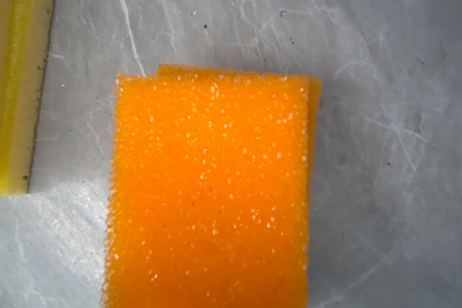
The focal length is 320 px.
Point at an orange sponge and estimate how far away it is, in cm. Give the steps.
Pixel: (206, 281)
Endpoints: (108, 252), (307, 260)
Span in the image = √((307 - 108)² + (260 - 252)²) = 199 px
Actual span ≈ 6.7 cm
Distance from the camera = focal length × actual span / span in the image = 320 × 6.7 / 199 = 10.8 cm
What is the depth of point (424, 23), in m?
0.169
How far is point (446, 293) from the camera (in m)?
0.159
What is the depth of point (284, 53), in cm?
17.4
